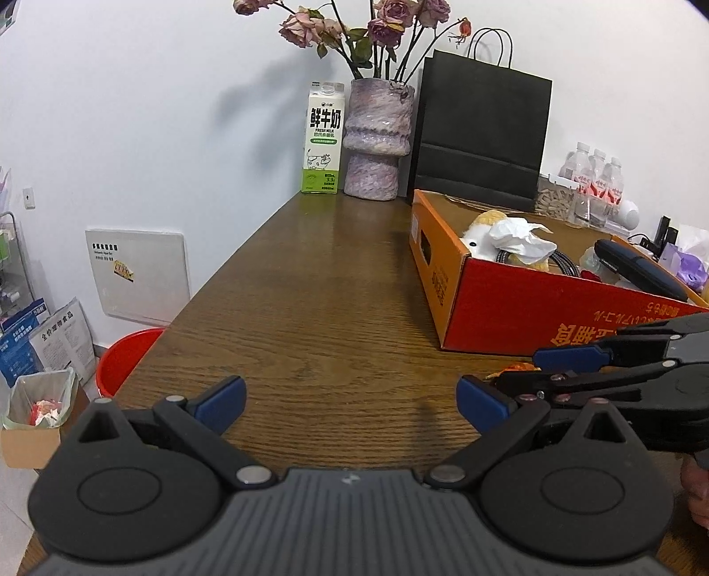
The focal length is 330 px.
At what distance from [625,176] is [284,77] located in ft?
2.972

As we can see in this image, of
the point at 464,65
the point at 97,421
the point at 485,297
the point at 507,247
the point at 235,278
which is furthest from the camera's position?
the point at 464,65

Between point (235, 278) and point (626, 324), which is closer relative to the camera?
point (626, 324)

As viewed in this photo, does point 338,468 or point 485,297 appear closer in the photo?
point 338,468

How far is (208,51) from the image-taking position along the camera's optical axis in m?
0.583

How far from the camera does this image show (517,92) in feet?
1.625

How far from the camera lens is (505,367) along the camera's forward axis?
0.703ft

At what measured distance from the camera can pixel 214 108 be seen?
0.656 metres

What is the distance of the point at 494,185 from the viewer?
0.588 meters

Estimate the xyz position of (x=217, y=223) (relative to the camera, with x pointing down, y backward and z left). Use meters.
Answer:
(-0.192, -0.798, 0.350)

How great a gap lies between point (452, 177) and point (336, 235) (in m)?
0.311

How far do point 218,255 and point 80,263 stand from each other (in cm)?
62.0

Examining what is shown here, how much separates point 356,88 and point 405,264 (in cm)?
40.0

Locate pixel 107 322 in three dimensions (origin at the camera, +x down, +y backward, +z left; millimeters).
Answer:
(96, -1003, 926)

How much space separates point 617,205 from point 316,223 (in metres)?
0.756

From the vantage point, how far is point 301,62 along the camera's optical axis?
1.965ft

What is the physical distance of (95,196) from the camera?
77.5 cm

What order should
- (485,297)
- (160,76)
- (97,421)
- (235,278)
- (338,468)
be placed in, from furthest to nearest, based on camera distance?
(160,76) → (235,278) → (485,297) → (338,468) → (97,421)

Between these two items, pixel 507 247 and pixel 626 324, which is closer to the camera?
pixel 626 324

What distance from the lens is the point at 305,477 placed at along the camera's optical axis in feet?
0.190

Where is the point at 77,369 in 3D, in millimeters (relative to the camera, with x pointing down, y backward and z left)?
(283, -939, 1076)

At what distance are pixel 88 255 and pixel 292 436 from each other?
3.810 ft

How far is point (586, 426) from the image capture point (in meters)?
0.068
